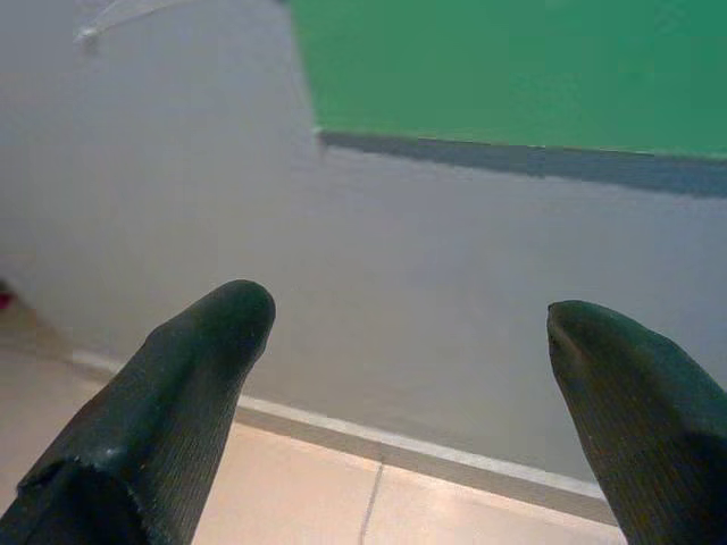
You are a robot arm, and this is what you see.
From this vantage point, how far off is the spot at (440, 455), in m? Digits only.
0.727

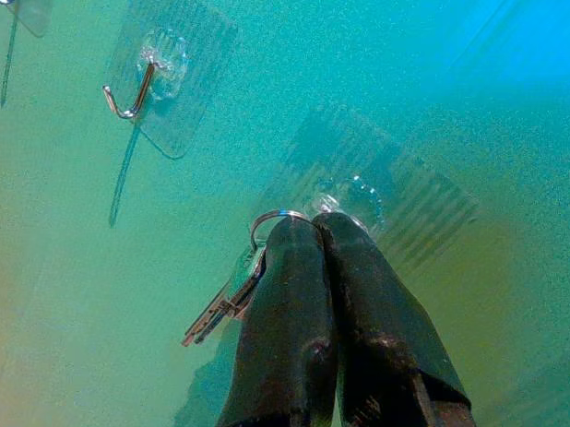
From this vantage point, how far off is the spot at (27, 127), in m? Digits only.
0.194

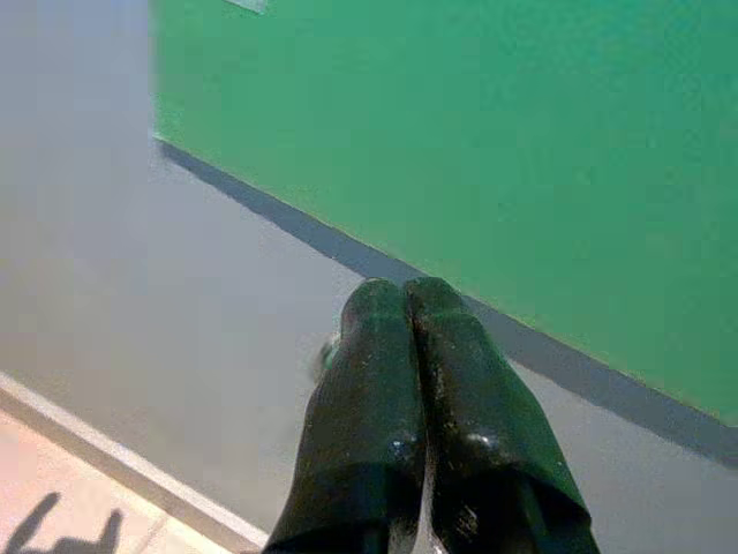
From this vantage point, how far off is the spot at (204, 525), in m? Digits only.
0.675

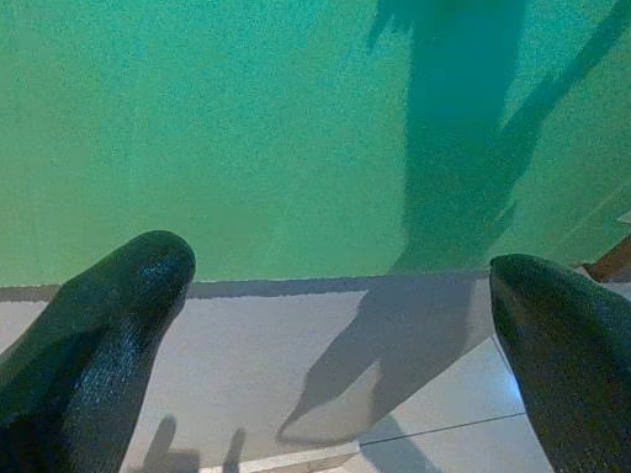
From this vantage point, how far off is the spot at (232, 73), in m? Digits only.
0.182

